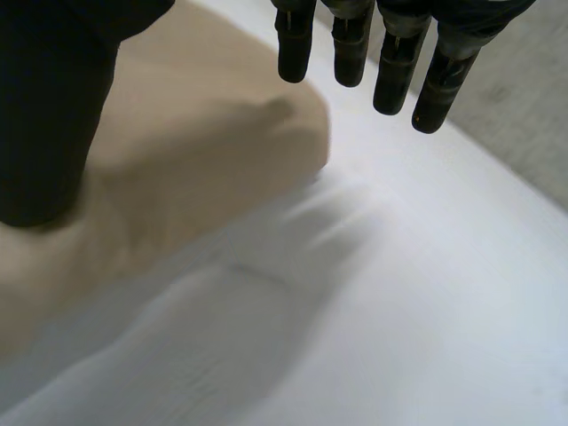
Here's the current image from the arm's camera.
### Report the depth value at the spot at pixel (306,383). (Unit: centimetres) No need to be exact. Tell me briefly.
The camera is separated from the spot at pixel (306,383) by 15 cm.

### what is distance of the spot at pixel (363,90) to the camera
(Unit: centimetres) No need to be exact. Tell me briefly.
Seen from the camera, the spot at pixel (363,90) lies at a depth of 46 cm.

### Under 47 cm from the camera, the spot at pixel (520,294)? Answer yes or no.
yes

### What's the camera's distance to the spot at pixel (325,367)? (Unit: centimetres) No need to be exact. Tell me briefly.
Seen from the camera, the spot at pixel (325,367) lies at a depth of 16 cm.

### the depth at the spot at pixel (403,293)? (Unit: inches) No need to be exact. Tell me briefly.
Along the camera's viewing axis, the spot at pixel (403,293) is 9 in out.

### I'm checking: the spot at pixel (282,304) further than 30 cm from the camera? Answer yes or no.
no

